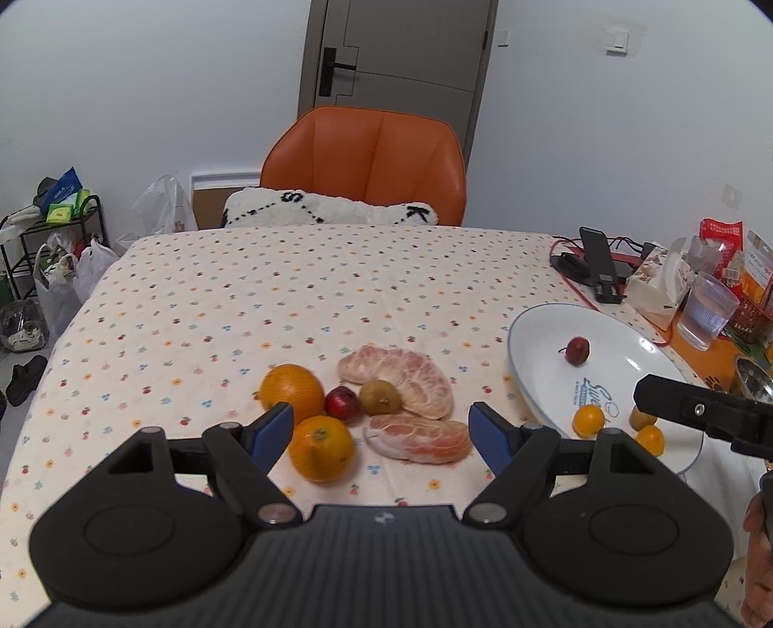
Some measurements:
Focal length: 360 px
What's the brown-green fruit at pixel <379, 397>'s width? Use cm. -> roughly 2.8 centimetres
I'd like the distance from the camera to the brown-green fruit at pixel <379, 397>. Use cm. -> roughly 23.4 centimetres
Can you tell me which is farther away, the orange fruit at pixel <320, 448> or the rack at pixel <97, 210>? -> the rack
